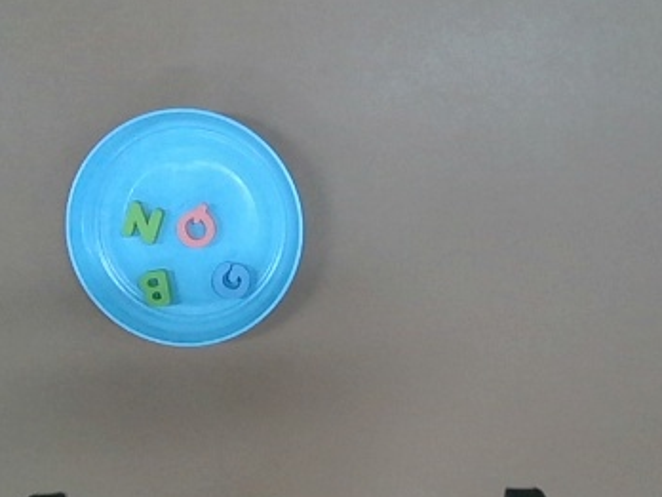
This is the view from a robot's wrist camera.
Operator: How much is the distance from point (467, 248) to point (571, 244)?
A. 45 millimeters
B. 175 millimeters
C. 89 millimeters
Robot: C
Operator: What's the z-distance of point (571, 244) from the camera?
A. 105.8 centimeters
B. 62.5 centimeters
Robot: B
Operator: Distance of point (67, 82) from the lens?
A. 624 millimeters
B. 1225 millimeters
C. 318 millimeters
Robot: A
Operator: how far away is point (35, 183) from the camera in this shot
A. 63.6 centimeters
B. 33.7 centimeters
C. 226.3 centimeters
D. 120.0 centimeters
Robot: A
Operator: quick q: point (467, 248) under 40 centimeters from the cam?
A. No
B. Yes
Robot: A
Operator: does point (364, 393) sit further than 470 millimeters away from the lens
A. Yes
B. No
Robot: A
